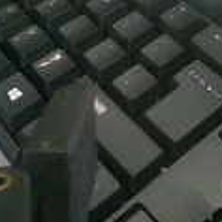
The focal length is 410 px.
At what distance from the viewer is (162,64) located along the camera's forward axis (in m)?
0.160

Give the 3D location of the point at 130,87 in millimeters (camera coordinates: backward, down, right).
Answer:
(-155, -9, 8)

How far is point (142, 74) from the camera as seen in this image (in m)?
0.158

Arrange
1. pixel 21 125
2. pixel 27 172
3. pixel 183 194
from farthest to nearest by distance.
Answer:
pixel 21 125 → pixel 183 194 → pixel 27 172

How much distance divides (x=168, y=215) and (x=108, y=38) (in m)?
0.081

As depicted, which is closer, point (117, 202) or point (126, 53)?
point (117, 202)

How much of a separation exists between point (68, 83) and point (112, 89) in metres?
0.018

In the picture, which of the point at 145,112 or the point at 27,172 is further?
the point at 145,112

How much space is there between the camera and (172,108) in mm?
149

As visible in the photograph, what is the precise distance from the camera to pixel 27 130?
5.97 inches

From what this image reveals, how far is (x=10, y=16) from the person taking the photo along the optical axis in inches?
7.21

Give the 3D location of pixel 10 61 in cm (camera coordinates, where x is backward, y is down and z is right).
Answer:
(-17.8, -2.2, -4.3)

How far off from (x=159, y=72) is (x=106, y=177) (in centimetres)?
4.8

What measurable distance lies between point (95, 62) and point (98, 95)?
15 millimetres

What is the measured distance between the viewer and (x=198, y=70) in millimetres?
158

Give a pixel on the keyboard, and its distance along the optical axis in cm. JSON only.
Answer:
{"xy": [113, 25], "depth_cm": 17.3}

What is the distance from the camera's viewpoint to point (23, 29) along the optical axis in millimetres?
182

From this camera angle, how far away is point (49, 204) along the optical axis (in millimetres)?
76
